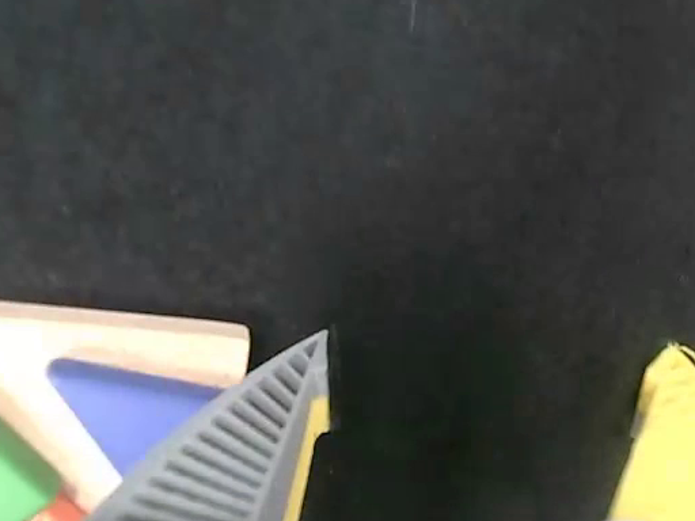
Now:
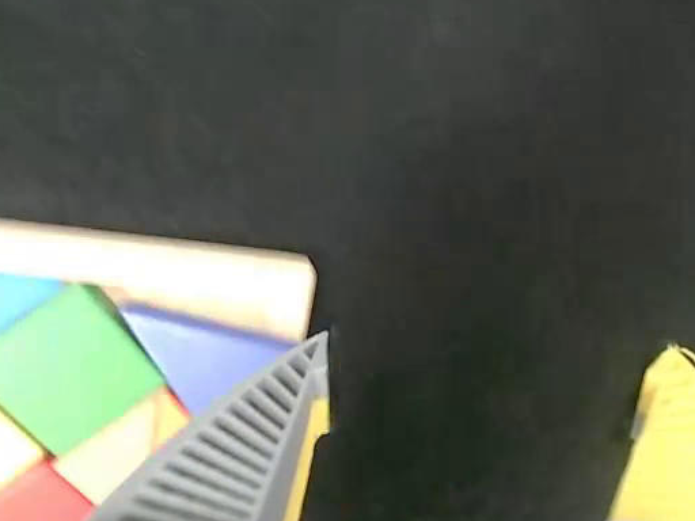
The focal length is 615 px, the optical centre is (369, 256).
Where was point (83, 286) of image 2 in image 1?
out of view
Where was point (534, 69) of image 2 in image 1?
[536, 95]
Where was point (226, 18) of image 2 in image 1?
[132, 18]
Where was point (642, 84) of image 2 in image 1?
[665, 116]
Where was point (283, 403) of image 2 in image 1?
on the gripper
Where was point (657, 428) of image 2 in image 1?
on the gripper
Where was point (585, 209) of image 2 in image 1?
[597, 268]
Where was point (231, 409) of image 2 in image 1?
on the gripper
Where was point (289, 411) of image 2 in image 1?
on the gripper
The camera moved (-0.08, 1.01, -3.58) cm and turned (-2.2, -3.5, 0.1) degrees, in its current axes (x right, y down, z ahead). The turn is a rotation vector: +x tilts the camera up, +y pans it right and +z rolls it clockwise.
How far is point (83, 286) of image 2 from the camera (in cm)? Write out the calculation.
Same point in image 1: out of view, so can't triangulate
Depth ~ 14.7 cm
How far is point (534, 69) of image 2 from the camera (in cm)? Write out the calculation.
Same point in image 1: (536, 95)
Lens distortion: small
Without the rotation = (536, 95) rotated by (2.2, 3.5, -0.1) degrees = (579, 66)
Parallax in x = 579 - 534 = 45 px
Pixels from centre = 579 - 369 = 210 px
Depth = (focal length * move right - pixels from centre * move ahead) / parallax = (615 * (-0.08) - 210 * (-3.58)) / 45 = (-49.2 - (-751.8)) / 45 = 702.6 / 45 = 15.6 cm
